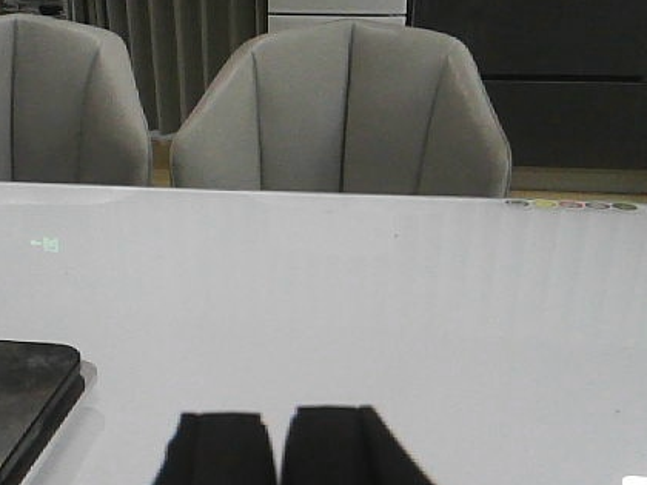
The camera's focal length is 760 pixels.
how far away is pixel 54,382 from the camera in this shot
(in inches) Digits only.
16.8
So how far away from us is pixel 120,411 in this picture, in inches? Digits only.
18.5
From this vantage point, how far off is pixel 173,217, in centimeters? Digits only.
80.6
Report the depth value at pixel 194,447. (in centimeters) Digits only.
10.5
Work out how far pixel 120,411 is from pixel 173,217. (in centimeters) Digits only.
36.4
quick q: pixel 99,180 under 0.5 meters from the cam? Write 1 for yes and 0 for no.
0
